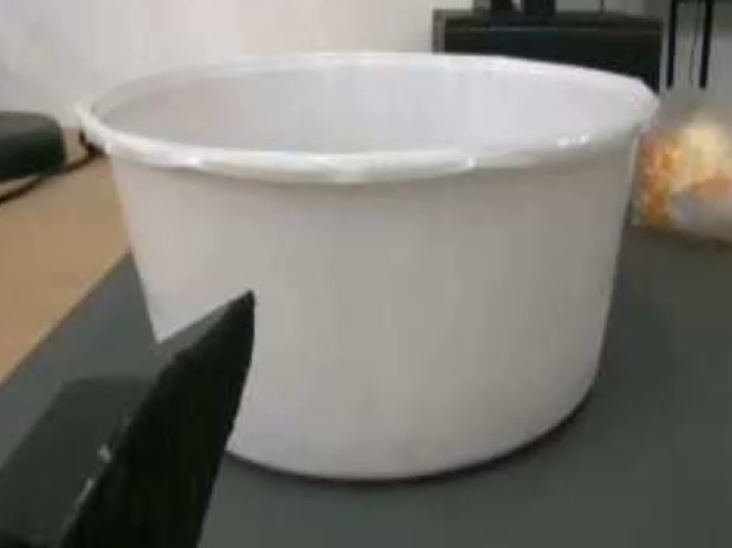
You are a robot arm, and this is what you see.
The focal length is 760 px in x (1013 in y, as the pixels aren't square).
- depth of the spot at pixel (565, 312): 25.5 cm
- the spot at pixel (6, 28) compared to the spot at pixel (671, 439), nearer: The spot at pixel (671, 439)
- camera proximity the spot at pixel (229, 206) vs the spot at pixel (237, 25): The spot at pixel (229, 206)
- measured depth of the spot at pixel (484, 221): 22.2 cm
